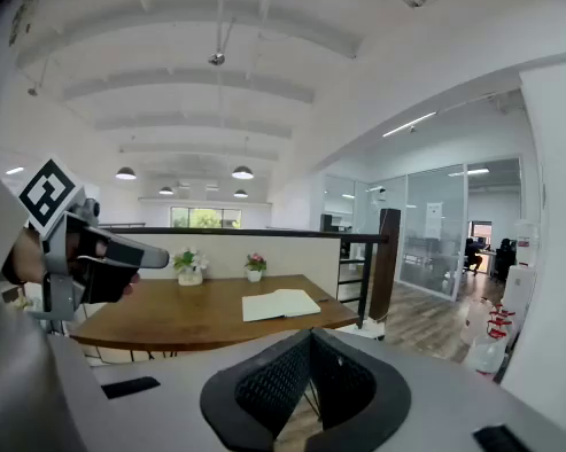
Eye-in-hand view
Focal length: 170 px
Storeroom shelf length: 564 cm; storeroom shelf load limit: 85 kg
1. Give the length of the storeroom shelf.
564 cm
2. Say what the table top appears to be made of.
Wood
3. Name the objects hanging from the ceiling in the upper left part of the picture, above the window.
Dome-shaped pendant lamps
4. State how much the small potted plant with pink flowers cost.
Can't tell from the photo
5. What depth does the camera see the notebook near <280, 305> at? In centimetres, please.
around 63 cm
